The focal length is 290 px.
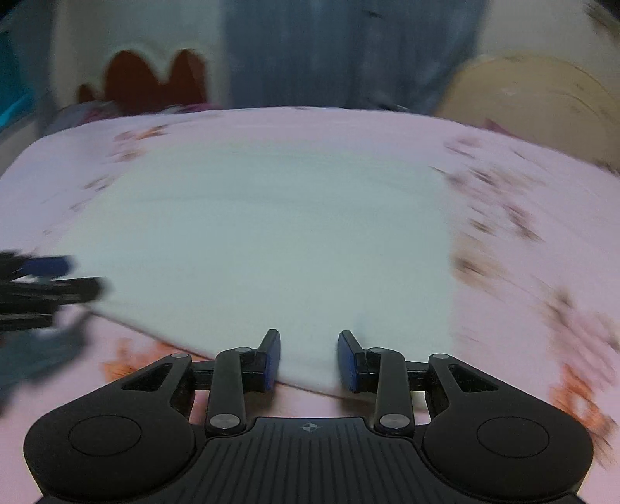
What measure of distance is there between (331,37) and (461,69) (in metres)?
0.686

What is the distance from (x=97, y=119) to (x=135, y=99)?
0.317 m

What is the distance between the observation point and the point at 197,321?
6.55 inches

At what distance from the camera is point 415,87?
3.997 ft

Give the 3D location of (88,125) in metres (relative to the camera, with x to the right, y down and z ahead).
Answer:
(-0.629, -0.403, 0.568)

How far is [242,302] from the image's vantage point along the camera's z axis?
0.186m

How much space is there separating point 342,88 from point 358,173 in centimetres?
130.2

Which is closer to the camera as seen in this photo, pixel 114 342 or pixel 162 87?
pixel 114 342

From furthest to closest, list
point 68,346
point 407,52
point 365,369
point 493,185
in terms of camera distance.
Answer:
point 407,52 > point 493,185 > point 68,346 > point 365,369

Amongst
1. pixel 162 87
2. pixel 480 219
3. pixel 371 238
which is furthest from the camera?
pixel 162 87

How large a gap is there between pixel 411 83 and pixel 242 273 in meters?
1.504

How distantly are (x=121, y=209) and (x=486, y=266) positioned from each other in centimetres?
36.9

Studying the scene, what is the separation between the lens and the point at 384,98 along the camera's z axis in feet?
4.317

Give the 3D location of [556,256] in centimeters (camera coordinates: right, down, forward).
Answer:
(25.8, -1.2, 22.4)

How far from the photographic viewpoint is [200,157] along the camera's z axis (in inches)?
13.86

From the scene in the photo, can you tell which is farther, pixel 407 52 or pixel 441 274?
pixel 407 52

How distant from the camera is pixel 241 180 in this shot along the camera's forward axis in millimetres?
303

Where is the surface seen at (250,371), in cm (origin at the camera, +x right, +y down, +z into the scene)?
(-1.9, 3.3, 8.8)

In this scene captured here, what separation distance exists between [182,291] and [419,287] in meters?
0.169

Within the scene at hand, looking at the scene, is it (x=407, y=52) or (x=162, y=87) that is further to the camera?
(x=162, y=87)

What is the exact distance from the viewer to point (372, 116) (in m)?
0.477

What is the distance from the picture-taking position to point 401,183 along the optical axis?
303mm

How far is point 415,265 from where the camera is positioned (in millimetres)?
214
